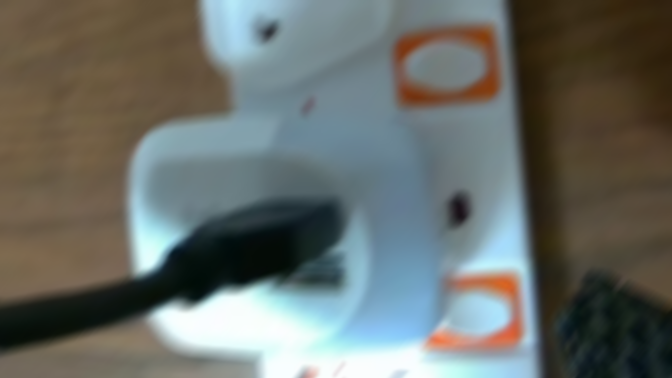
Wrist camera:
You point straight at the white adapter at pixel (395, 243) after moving 25 millimetres right and 11 millimetres up.
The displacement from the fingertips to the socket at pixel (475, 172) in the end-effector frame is 48 millimetres right, 10 millimetres up and 41 millimetres forward.
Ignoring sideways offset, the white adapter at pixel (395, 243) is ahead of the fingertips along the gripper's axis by 13 millimetres.
